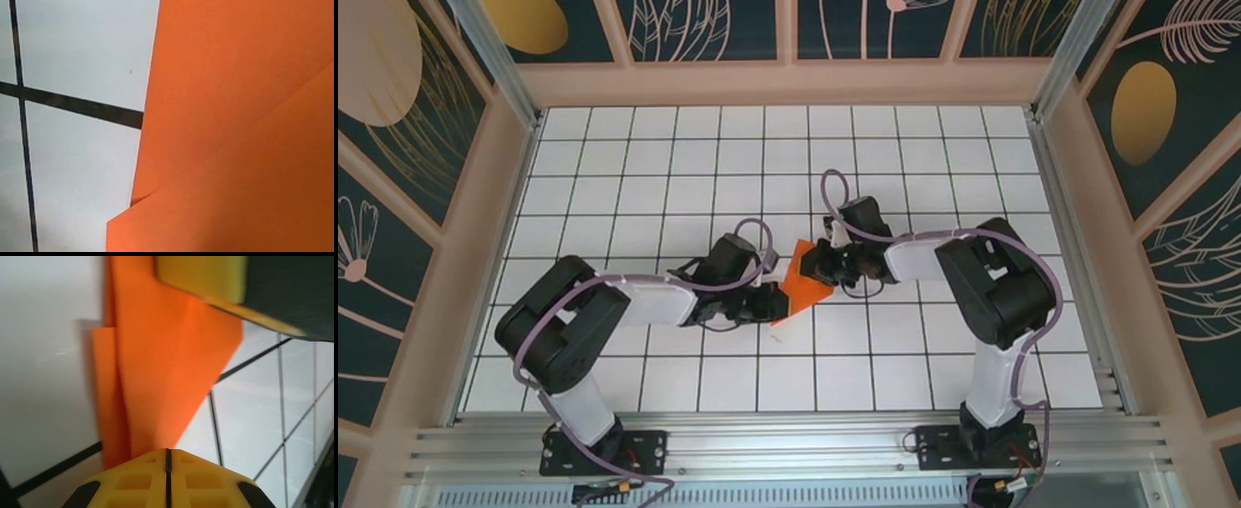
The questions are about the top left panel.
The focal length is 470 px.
Ranking point [175, 142] and point [305, 77] by depth, the farther comes out as point [175, 142].
Ranking point [299, 233] and point [144, 251] by depth, the farther comes out as point [144, 251].
Ranking point [311, 237] and point [52, 158] by depth, the farther comes out as point [52, 158].
As far as I can tell, point [175, 141] is 9 centimeters from the camera.
The Euclidean distance from point [305, 77] to point [175, 142] measures 3 centimeters.
